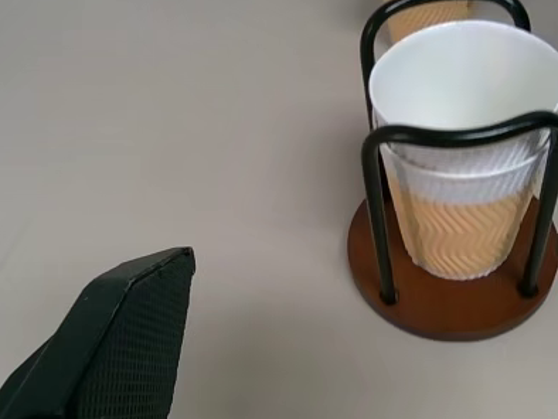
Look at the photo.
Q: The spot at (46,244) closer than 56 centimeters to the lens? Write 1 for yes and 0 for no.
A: 1
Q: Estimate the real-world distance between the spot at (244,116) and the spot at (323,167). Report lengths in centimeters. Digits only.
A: 7.4
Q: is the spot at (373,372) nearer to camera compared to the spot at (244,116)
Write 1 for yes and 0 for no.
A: 1
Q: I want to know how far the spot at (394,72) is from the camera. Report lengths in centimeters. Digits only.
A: 23.1
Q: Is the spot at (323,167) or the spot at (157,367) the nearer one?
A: spot at (157,367)
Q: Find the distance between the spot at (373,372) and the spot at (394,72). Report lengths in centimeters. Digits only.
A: 13.3
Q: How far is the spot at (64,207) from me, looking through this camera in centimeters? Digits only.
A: 35.3
